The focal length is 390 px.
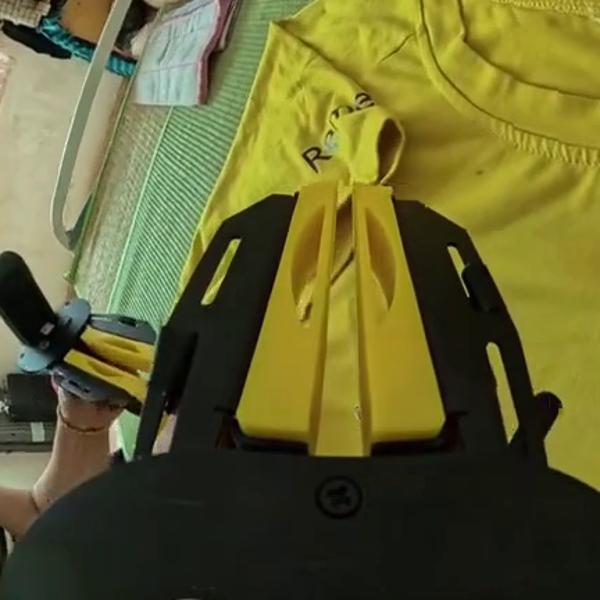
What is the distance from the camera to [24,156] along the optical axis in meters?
2.658

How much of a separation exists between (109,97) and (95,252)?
8.374ft

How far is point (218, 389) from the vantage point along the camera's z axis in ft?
0.234

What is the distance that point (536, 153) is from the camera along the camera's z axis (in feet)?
0.603

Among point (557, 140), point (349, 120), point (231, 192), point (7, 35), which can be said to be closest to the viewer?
point (557, 140)

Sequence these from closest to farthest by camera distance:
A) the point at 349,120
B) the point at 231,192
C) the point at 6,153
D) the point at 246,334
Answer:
the point at 246,334, the point at 349,120, the point at 231,192, the point at 6,153

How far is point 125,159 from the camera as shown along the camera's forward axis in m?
0.769

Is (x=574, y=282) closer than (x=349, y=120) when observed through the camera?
Yes

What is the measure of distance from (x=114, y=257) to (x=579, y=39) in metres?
0.833

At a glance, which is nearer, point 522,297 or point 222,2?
point 522,297

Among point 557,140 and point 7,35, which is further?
point 7,35

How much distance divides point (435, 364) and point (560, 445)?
0.191 m

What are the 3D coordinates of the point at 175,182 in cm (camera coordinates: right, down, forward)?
(-19.4, -17.2, 56.4)

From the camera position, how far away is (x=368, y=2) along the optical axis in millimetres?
269

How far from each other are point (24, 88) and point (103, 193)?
2.573m

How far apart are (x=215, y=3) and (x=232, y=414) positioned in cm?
61.7

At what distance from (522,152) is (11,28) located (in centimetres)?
318.4

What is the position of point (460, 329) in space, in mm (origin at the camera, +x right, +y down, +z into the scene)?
(32, 7, 76)

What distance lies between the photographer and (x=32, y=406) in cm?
340.4

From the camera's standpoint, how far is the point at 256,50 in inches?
16.42

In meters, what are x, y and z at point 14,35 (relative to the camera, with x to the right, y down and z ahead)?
(-2.100, -1.658, 1.894)

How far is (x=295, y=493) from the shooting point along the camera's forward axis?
54 millimetres

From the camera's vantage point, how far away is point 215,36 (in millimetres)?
472
